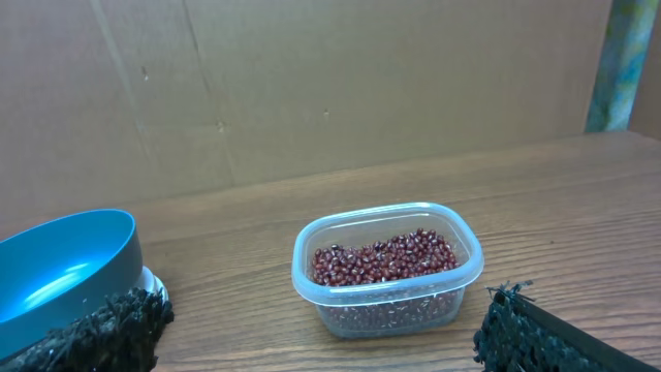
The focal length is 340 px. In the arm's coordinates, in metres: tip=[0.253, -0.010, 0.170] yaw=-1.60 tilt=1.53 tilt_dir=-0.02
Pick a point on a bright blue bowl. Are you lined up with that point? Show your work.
Bright blue bowl: at (69, 259)
Where the gripper would land if it went straight down: below the image
Offset right in the image ≈ -0.316 m
Offset up in the image ≈ 0.225 m
Image right, in the arm's axes = (cos(yaw), sin(yaw)) = (cos(-1.60), sin(-1.60)) = (-0.029, -1.000)
Image up, in the arm's axes = (-sin(yaw), cos(yaw)) = (1.000, -0.029)
Move = offset right × image right + offset up × image up = -0.316 × (-0.029, -1.000) + 0.225 × (1.000, -0.029) = (0.234, 0.309) m
Target = tip + move = (0.253, -0.010) + (0.234, 0.309) = (0.487, 0.299) m
Distance to move = √(0.234² + 0.309²) = 0.388 m
Lined up (within 0.02 m)? 0.388 ≥ 0.02, so no
